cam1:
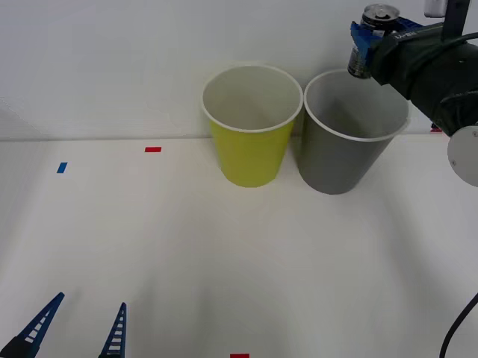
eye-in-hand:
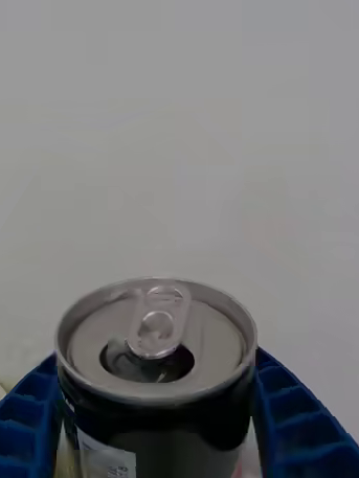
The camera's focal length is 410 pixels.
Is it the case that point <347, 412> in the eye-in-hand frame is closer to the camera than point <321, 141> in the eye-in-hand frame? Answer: no
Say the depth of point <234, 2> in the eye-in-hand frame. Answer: 19.1 centimetres
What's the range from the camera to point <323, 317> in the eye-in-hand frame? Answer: 22.5 centimetres
